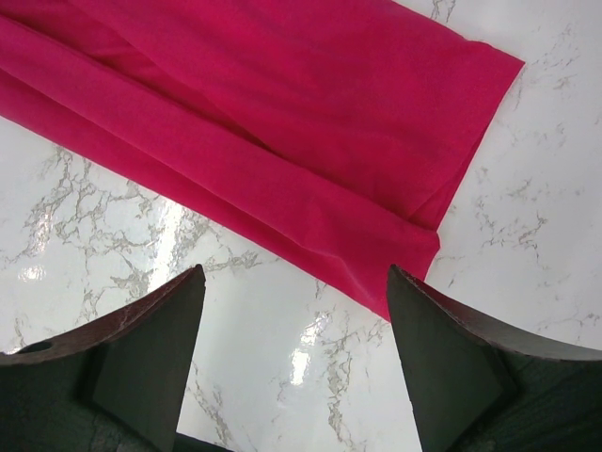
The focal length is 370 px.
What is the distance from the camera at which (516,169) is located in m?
0.257

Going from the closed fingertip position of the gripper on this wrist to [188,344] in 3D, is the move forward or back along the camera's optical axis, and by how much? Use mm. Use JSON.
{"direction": "back", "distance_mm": 20}

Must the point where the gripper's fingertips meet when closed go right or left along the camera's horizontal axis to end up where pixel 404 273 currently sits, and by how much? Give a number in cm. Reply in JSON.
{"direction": "right", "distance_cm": 4.1}

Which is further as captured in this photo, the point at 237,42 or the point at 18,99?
the point at 18,99

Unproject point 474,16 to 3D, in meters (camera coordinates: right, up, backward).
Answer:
(0.119, 0.143, -0.247)

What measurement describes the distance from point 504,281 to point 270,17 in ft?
0.814

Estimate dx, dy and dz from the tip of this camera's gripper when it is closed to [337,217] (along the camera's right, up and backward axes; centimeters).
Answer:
(2.8, 2.7, -10.2)

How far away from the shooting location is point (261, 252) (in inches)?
11.00

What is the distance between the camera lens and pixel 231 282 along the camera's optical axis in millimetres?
284

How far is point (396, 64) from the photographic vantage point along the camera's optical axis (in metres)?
0.250

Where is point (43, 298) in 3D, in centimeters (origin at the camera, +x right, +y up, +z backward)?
(-21.0, -5.9, -29.9)

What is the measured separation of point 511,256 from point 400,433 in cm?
16.2

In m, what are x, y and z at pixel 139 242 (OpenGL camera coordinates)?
(-0.124, -0.012, -0.286)

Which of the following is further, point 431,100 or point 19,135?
point 19,135

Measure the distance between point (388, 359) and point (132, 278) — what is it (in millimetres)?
210

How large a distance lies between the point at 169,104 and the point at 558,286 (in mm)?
306

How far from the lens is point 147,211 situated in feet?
0.927

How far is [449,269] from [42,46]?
0.328 meters

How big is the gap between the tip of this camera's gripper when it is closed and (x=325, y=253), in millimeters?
106

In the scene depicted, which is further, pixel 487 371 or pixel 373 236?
pixel 373 236

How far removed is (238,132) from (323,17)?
95 mm

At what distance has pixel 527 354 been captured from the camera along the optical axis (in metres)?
0.063

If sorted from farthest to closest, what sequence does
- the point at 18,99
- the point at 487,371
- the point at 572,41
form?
the point at 18,99 → the point at 572,41 → the point at 487,371

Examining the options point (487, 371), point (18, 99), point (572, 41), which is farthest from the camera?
point (18, 99)

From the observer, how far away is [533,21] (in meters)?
0.245

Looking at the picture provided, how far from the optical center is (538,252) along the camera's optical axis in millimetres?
263

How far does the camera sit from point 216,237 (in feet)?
0.921
